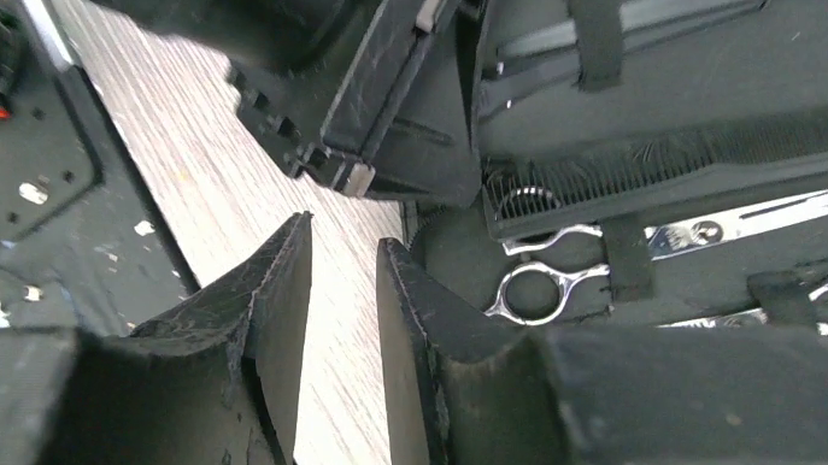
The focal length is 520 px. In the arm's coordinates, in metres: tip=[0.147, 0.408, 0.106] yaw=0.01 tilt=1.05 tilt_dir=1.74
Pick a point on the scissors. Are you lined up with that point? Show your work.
Scissors: at (677, 239)
Where the gripper would land if it went straight down: (389, 252)
Error right in the picture ≈ 0.116 m
Error up in the picture ≈ 0.005 m
Picture right, in the arm's axes = (cos(yaw), sin(yaw)) = (cos(0.01), sin(0.01)) = (1.000, 0.010)
Picture up, in the arm's axes = (-sin(yaw), cos(yaw)) = (-0.010, 1.000)
Move = error right × picture right + error up × picture up = 0.116 × (1.000, 0.010) + 0.005 × (-0.010, 1.000) = (0.116, 0.006) m
Goal = tip + move = (0.147, 0.408) + (0.116, 0.006) = (0.263, 0.414) m
Length of the move = √(0.116² + 0.006²) = 0.116 m
Lined up (within 0.02 m)? 0.116 ≥ 0.02, so no
